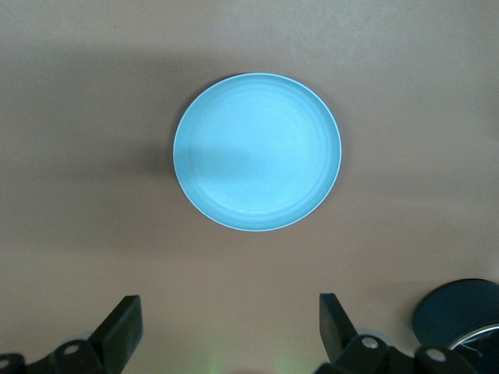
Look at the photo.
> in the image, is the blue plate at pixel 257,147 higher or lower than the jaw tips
Higher.
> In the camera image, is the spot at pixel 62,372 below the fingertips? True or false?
True.
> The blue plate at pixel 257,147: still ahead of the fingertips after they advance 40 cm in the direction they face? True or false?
False.
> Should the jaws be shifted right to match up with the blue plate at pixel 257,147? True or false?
True.
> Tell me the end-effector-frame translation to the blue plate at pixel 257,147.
Right by 2.1 cm / up by 8.5 cm / forward by 21.8 cm.
